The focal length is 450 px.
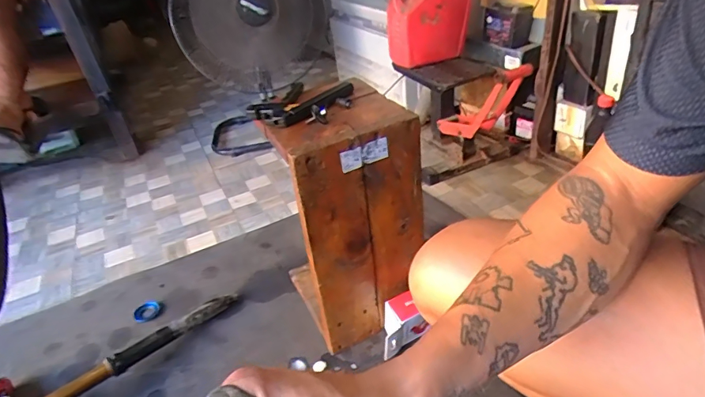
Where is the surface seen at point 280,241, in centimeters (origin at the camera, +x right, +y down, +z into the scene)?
(-17.3, 10.4, 108.1)

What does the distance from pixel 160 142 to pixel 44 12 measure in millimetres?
520

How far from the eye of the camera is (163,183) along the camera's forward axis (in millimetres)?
1395

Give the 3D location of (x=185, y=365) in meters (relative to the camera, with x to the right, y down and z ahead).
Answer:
(-0.303, 0.303, 0.807)

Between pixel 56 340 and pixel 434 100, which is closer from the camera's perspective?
pixel 56 340

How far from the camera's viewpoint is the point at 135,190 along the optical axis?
136.3 cm

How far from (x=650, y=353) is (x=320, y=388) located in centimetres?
27.3

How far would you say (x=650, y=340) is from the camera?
1.144ft

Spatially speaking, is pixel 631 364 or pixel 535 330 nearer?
pixel 535 330

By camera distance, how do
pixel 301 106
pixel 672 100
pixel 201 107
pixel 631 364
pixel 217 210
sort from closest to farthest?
pixel 672 100, pixel 631 364, pixel 301 106, pixel 217 210, pixel 201 107

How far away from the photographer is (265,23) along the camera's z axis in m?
1.34

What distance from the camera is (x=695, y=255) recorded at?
374mm

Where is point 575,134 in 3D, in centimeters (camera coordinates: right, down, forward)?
(59.8, -17.3, 119.5)

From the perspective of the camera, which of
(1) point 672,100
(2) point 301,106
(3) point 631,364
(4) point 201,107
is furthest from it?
(4) point 201,107

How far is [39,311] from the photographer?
3.146ft

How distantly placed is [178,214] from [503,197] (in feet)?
2.88

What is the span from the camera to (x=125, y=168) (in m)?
1.50

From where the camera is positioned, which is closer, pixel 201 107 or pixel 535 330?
pixel 535 330

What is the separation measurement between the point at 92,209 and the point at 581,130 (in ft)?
4.56

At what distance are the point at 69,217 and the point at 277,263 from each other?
0.69 metres

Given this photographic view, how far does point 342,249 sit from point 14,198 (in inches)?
46.60

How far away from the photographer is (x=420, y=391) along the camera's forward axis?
250mm

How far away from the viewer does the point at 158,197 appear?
131.3cm
